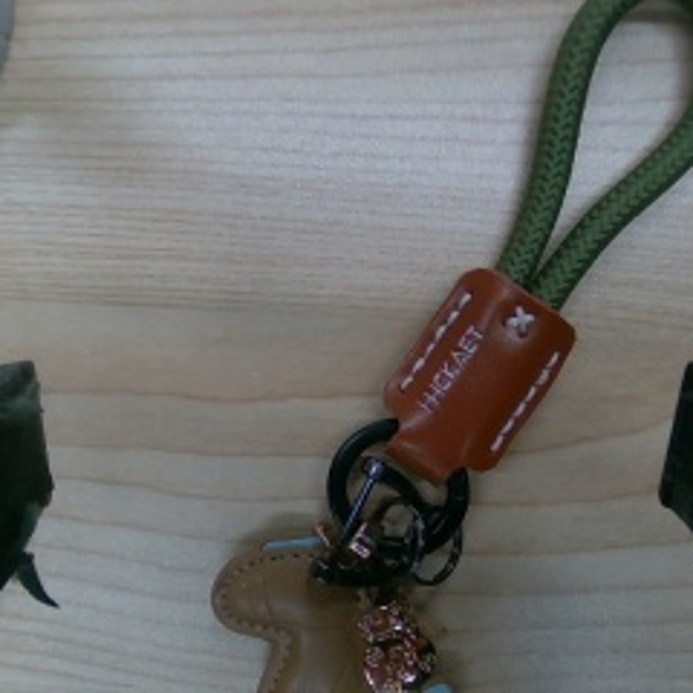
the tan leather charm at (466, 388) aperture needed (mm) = 24
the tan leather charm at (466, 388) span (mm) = 38
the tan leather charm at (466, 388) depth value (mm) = 114
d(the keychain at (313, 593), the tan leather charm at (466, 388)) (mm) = 51
